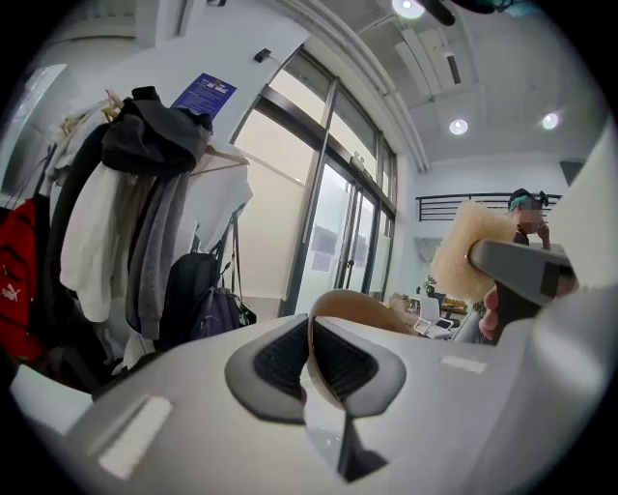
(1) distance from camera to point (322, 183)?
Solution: 5.5 ft.
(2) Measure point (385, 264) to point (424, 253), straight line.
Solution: 9.7 ft
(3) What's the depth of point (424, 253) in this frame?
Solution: That's 14.8 ft.
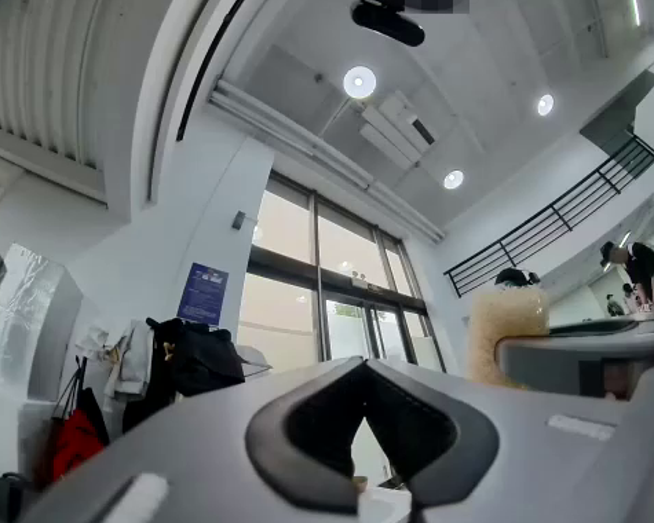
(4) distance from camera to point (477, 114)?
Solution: 10.9 ft.
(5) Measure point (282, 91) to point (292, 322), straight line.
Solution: 12.4 ft
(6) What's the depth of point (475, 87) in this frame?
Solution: That's 9.3 ft.
